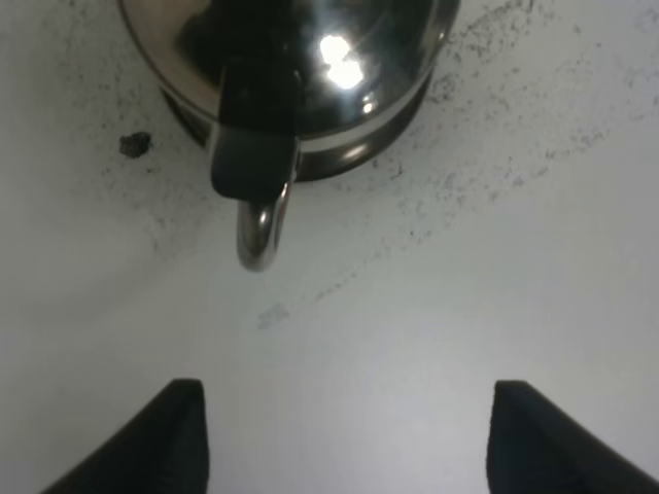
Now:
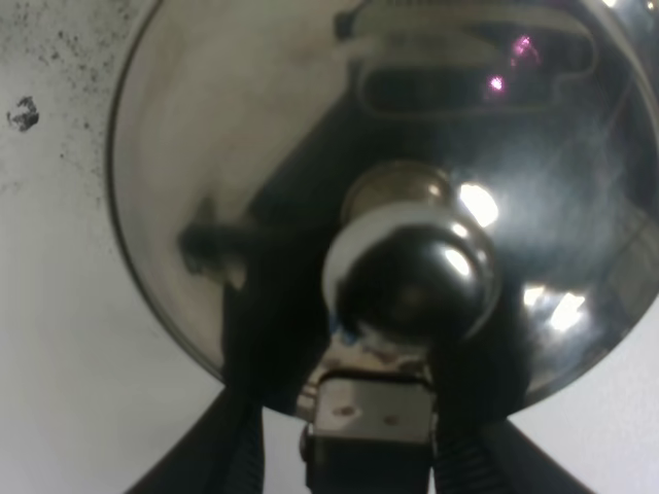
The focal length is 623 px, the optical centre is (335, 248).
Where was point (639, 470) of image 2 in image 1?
[446, 368]
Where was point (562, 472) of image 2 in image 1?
on the gripper
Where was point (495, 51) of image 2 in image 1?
out of view
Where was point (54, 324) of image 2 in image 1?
[8, 141]
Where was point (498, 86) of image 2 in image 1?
out of view
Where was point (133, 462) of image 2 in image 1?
[34, 281]
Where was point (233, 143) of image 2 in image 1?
out of view
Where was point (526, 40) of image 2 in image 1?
out of view
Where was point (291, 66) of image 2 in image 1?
out of view
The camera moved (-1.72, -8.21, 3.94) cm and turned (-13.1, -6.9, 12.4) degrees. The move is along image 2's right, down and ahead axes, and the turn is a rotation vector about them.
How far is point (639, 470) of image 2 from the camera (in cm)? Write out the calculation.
Same point in image 1: (446, 368)
Lens distortion: small
Corrected for the turn = (446, 368) rotated by (13.1, 6.9, -12.4) degrees = (532, 191)
Shift in y = 191 - 470 = -279 px
Pixels from centre = 191 - 248 = -57 px
Depth = (focal length * move down - pixels from centre * move ahead) / shift = (623 * (-8.21) - (-57) * 3.94) / (-279) = (-5114.83 - (-224.58)) / (-279) = -4890.25 / (-279) = 17.5 cm
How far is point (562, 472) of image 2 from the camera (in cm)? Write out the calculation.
Same point in image 1: it moves with the camera, so can't triangulate
Depth by eye ≈ 8.8 cm
